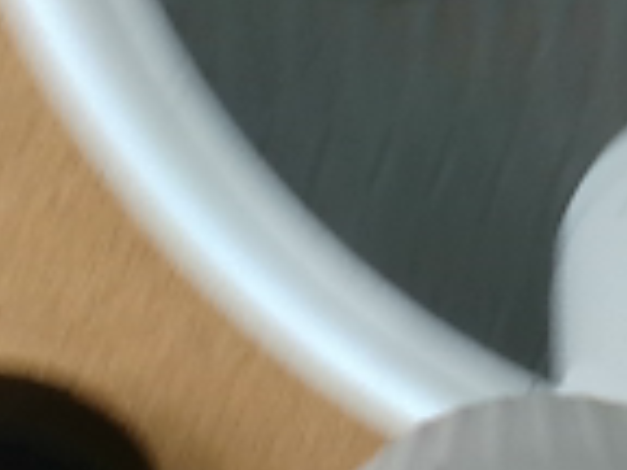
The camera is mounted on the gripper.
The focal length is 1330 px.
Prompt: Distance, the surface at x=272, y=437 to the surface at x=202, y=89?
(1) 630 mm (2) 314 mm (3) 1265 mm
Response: 2

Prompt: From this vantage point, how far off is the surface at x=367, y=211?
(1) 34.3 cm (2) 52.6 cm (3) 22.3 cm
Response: 3

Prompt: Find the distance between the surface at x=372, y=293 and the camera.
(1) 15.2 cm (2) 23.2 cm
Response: 2

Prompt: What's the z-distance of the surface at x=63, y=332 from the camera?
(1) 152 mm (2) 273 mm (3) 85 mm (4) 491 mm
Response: 4

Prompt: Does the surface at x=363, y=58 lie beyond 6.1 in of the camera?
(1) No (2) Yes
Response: 2

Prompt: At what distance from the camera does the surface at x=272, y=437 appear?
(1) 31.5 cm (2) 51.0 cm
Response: 2

